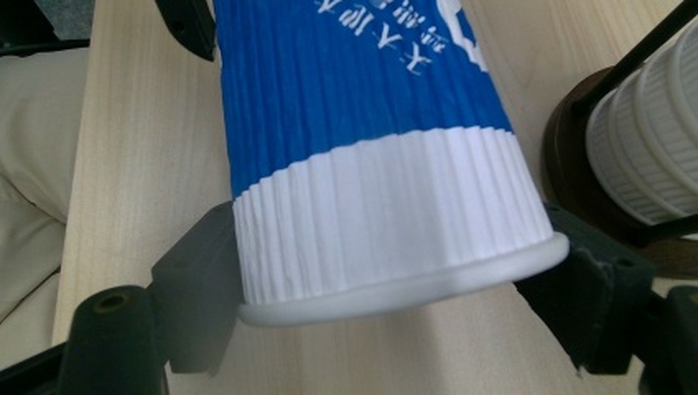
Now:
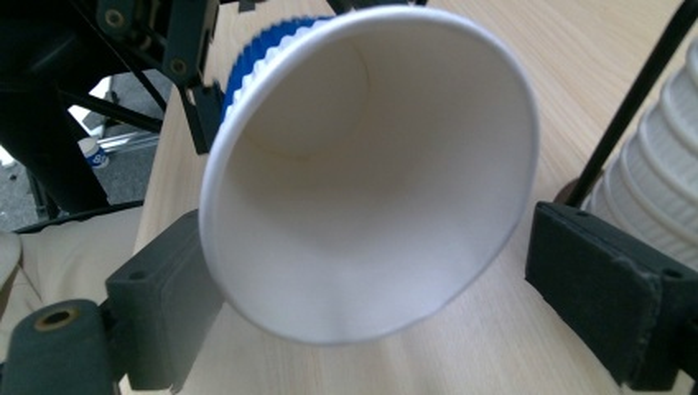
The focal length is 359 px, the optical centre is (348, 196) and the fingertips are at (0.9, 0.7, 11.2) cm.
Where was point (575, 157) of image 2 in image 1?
[606, 45]
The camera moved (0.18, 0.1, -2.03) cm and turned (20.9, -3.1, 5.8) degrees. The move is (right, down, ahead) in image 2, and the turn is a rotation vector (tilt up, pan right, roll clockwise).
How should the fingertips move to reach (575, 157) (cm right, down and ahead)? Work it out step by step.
In image 1: (606, 45)
Lens distortion: small
With the camera's turn undone = (606, 45) rotated by (-20.9, 3.1, -5.8) degrees = (601, 157)
Shift in x = 601 - 575 = 26 px
Pixels from centre = 601 - 348 = 253 px
Depth = (focal length * move right - pixels from centre * move ahead) / shift = (359 * 0.18 - 253 * (-2.03)) / 26 = (64.62 - (-513.59)) / 26 = 578.21 / 26 = 22.2 cm
Right of the camera = (x - centre x) * depth / focal length = (575 - 348) * 22.2 / 359 = 14.0 cm
Down from the camera = (y - centre y) * depth / focal length = (157 - 196) * 22.2 / 359 = -2.4 cm
Offset = (right, down, depth) - fingertips = (14.0, -2.4, 22.2) - (0.9, 0.7, 11.2) = (13.1, -3.1, 11.0) cm
Is that point where the fingertips would close? no
